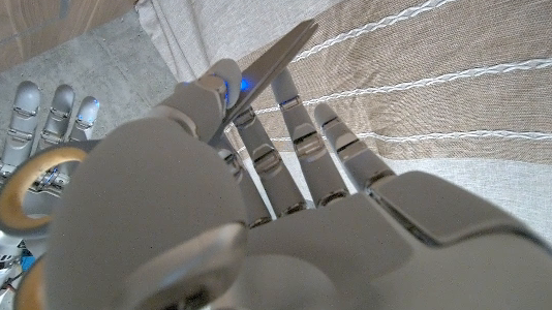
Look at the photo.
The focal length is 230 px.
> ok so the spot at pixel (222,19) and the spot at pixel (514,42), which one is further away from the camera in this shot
The spot at pixel (222,19)
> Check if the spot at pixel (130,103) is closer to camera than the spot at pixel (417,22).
Nope
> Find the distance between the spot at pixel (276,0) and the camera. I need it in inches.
18.2 inches
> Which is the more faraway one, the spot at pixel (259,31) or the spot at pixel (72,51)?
The spot at pixel (72,51)
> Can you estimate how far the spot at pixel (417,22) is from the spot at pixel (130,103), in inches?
32.5 inches
